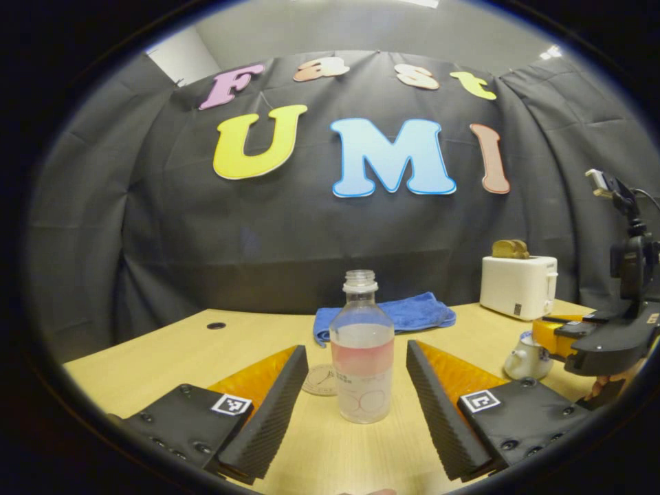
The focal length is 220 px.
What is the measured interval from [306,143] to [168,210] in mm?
589

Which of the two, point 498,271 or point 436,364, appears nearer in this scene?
point 436,364

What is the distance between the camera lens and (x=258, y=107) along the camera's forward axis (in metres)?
0.66

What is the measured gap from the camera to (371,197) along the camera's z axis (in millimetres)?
607

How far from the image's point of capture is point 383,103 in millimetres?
604

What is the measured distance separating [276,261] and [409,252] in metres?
0.40

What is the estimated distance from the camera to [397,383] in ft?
0.89

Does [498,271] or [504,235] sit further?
[504,235]

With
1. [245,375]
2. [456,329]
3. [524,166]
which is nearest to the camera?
[245,375]

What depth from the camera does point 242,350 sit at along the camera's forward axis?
41.2cm

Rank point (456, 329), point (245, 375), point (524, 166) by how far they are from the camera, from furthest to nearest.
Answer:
point (524, 166), point (456, 329), point (245, 375)

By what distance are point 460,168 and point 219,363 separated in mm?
885

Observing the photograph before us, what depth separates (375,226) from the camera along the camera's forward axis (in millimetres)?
609

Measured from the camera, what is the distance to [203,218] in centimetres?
66.3

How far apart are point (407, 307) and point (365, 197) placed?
37.1cm

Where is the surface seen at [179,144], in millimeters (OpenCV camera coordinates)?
(-657, -498, 672)

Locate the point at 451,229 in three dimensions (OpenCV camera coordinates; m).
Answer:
(0.365, -0.064, 0.589)

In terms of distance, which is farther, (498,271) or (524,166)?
(524,166)

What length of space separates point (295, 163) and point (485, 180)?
2.080 feet

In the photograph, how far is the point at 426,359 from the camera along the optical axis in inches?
4.22

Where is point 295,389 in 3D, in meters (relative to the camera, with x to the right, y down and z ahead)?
(-0.024, 0.098, 0.107)

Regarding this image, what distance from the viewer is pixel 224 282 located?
0.68 metres

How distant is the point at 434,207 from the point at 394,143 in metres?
0.26
